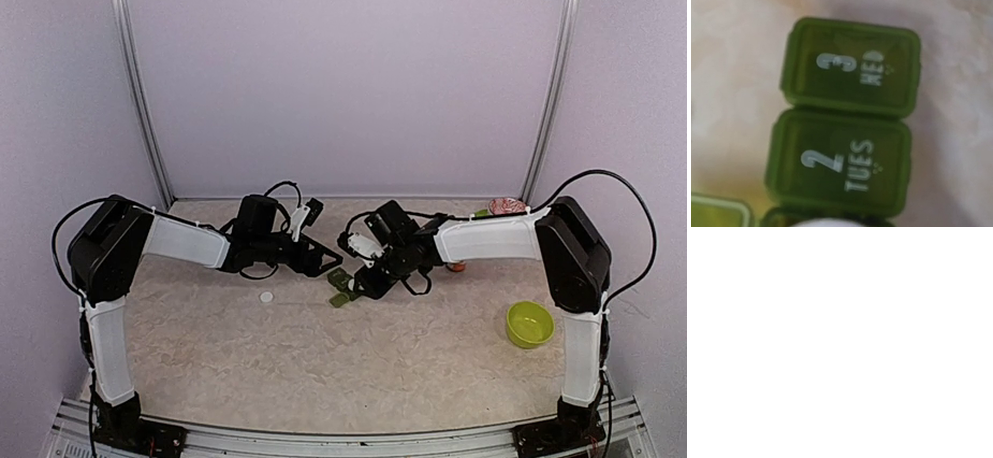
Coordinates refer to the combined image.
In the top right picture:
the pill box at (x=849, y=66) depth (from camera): 0.119 m
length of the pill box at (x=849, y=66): 0.041 m
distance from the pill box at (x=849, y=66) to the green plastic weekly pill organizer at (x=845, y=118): 0.016 m
